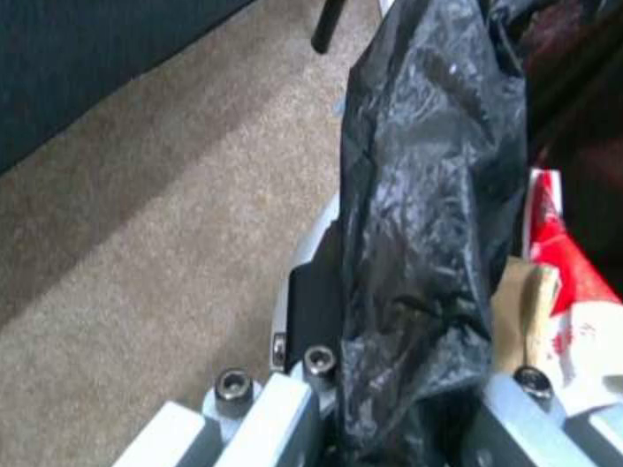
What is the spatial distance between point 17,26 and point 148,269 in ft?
0.87

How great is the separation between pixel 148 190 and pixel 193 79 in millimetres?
130

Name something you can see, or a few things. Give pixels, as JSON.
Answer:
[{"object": "crinkled black bag", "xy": [427, 161]}]

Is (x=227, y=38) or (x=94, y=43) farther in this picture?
(x=227, y=38)

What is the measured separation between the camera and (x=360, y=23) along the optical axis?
2.194ft

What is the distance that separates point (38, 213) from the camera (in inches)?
16.69

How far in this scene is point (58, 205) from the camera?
43.3 centimetres

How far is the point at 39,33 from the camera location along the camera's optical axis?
0.21 meters

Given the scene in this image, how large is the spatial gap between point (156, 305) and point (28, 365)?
116mm

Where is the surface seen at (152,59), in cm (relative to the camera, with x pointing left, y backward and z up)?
(10.4, -28.5, 8.5)

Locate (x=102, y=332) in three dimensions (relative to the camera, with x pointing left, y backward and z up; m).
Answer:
(0.201, -0.410, -0.071)

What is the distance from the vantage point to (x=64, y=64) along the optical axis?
0.23 meters

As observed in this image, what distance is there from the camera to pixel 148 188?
472 millimetres

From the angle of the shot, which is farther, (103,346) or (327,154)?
(327,154)

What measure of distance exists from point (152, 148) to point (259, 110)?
0.454ft

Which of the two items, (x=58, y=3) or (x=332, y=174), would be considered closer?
(x=58, y=3)

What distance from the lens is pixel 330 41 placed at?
0.62m

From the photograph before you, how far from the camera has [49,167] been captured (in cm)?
44.3
